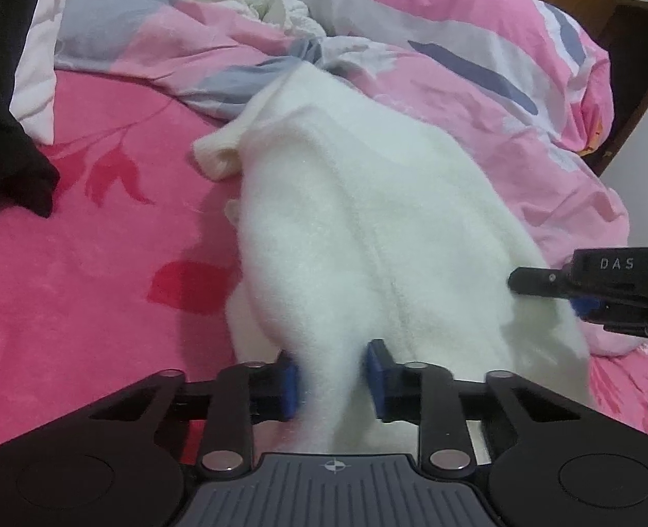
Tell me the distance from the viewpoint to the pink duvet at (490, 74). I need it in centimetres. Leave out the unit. 56
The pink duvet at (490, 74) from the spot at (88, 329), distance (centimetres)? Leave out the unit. 67
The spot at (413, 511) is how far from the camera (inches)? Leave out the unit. 2
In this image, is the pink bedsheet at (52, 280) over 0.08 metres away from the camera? yes
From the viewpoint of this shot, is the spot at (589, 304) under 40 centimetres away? yes
